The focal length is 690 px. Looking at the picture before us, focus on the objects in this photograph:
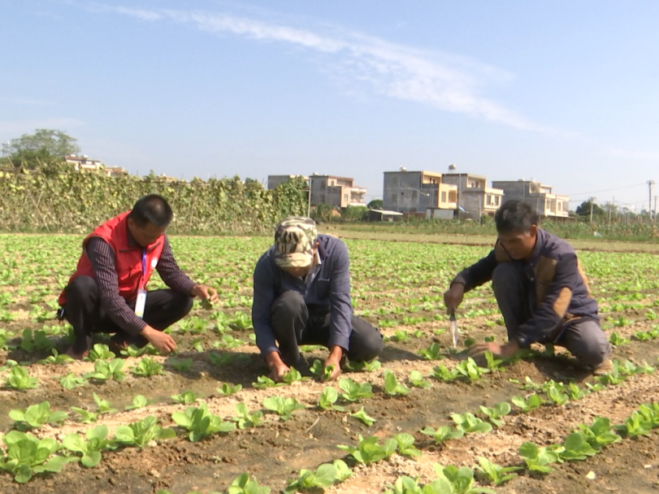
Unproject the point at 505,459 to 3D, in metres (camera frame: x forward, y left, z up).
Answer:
(3.01, -0.76, -0.92)

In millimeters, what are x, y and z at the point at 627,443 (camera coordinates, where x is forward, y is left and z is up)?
(3300, -1410, -928)

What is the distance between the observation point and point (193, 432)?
3034mm

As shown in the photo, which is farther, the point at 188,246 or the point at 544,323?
the point at 188,246

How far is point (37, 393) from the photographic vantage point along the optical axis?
12.0 ft

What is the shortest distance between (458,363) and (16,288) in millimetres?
5503

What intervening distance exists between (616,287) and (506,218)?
7122 millimetres

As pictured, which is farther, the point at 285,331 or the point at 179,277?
the point at 179,277

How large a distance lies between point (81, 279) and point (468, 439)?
8.51 feet

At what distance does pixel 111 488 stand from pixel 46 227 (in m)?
20.0

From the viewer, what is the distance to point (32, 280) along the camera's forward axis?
830 centimetres

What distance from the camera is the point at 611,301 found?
8.76 meters

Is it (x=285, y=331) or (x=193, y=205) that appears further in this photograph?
(x=193, y=205)

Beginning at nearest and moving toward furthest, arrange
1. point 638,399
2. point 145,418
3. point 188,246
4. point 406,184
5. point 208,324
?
point 145,418 → point 638,399 → point 208,324 → point 188,246 → point 406,184

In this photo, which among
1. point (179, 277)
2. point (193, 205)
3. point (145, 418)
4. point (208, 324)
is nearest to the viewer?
point (145, 418)

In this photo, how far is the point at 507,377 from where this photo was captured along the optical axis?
14.5 feet

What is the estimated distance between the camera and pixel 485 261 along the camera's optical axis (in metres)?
4.99

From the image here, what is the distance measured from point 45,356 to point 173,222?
20805mm

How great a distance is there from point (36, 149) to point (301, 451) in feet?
234

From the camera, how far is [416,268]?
1265 cm

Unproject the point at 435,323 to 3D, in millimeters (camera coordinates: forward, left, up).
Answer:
(6586, -1008, -728)

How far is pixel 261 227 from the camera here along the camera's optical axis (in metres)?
26.9

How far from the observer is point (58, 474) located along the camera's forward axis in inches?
103
